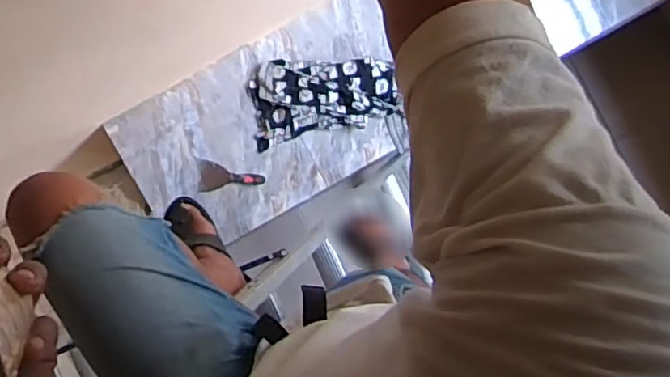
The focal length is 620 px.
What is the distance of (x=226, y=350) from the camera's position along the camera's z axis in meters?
0.648

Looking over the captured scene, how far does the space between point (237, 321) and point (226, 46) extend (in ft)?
3.959

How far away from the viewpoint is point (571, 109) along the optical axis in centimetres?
28.1

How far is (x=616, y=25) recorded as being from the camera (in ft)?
6.243

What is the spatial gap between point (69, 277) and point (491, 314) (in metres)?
0.507

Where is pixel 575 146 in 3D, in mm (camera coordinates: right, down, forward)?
(107, -19, 274)

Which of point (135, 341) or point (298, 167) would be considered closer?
point (135, 341)

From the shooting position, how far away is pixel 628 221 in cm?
24.4

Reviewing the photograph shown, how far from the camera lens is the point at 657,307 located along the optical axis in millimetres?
226

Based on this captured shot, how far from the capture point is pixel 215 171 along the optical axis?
1.757 m

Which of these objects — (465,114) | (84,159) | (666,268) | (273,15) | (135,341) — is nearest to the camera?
(666,268)

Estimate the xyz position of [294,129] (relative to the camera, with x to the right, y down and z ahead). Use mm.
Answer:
(-116, -172, 1781)

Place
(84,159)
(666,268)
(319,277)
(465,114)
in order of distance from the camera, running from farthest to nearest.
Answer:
(84,159)
(319,277)
(465,114)
(666,268)

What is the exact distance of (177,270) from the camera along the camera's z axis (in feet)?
2.268

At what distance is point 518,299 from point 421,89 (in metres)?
0.125

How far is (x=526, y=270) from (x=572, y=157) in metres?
0.059

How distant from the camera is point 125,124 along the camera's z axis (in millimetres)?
1756

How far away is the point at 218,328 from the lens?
65.6 cm

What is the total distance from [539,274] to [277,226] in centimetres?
202.6

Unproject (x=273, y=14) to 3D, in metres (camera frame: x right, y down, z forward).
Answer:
(-0.170, -0.482, 1.711)

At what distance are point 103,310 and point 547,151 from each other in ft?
1.682

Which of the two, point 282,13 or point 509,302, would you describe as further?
point 282,13

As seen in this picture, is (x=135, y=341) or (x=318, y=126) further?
(x=318, y=126)
